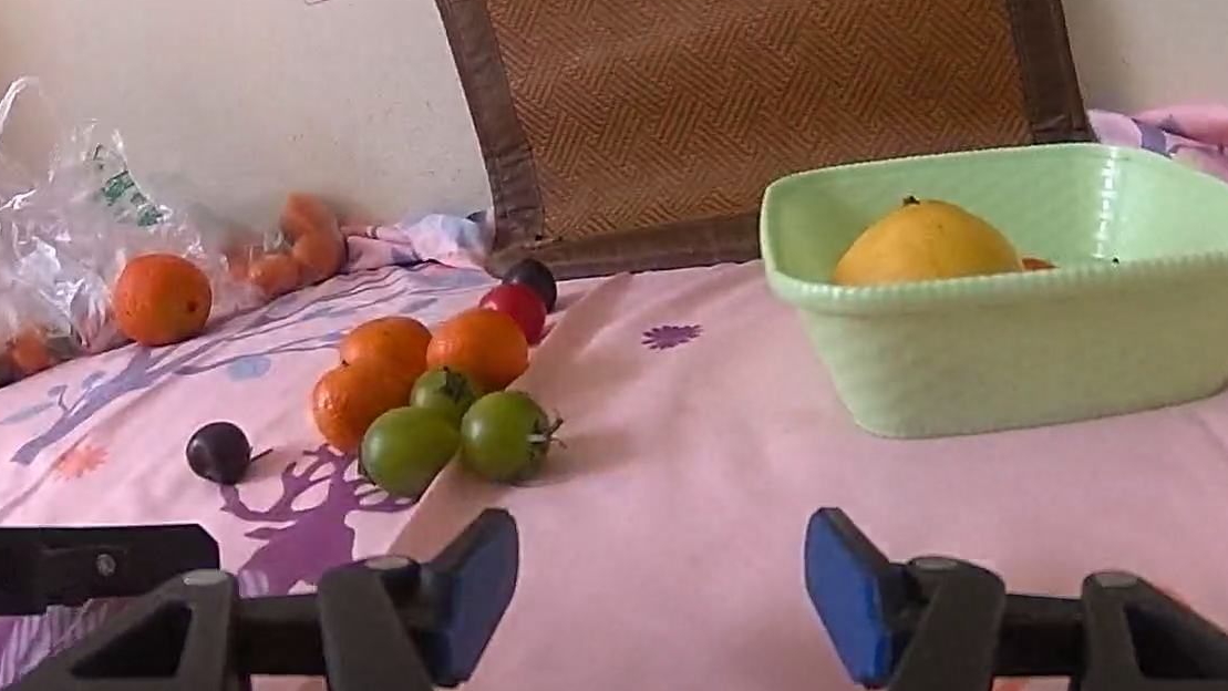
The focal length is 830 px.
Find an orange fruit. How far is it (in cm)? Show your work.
Position in the image: (483, 342)
Opposite edges: (438, 328), (526, 368)
Apparent size = sqrt((526 - 438)^2 + (368 - 328)^2) = 97 px
Actual size: about 3.6 cm
Depth = focal length * actual size / apparent size = 830 * 3.6 / 97 = 30.8 cm
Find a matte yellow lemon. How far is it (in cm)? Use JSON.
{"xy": [926, 237], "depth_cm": 22.1}
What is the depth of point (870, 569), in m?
0.10
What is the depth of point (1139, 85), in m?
0.45
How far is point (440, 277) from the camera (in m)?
0.52
